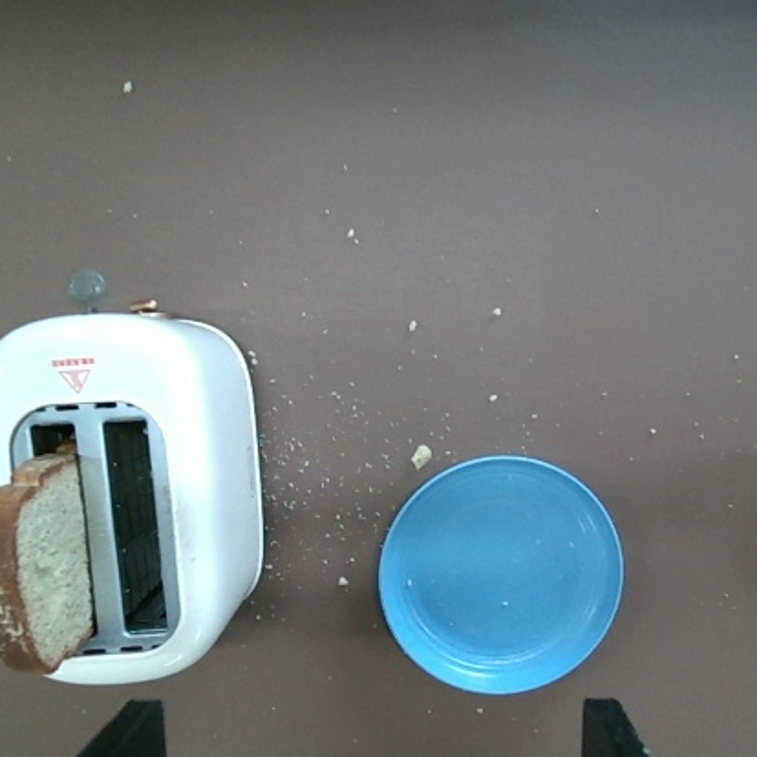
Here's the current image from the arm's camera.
(1) fingers to the toaster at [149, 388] how far
(in inches) Leave out the unit.
Solution: 11.6
(2) What is the distance that the fingertips are from the toast slice at [35, 556]? (in inches) Leave out the unit.
Solution: 10.5
(3) Fingertips to the blue plate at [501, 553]: how far? (in inches) Leave out the unit.
Solution: 16.9
